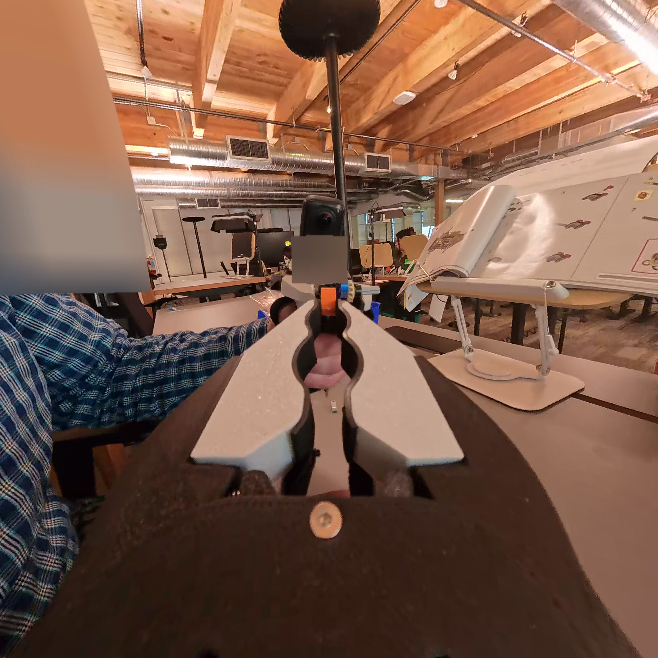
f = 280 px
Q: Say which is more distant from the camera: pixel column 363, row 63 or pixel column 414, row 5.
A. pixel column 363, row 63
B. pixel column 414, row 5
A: A.
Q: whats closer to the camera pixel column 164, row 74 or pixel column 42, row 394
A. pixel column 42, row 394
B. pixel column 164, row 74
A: A.
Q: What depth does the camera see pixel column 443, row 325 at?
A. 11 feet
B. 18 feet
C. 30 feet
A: A.
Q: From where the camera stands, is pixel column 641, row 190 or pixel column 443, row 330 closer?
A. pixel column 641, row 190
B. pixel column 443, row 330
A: A.
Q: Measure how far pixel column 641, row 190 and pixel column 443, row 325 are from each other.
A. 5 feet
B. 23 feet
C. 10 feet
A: C.
